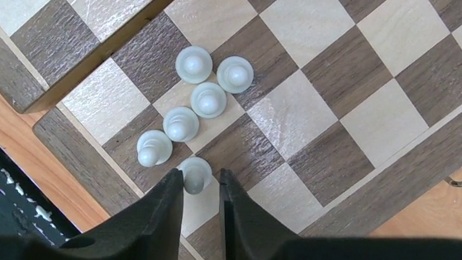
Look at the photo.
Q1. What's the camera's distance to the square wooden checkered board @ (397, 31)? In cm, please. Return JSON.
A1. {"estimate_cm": 15.5}

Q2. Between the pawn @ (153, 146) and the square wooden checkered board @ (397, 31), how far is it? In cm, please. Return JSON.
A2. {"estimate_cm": 11.8}

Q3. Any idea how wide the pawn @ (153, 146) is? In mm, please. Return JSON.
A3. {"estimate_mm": 16}

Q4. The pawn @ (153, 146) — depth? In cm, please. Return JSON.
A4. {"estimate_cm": 15.4}

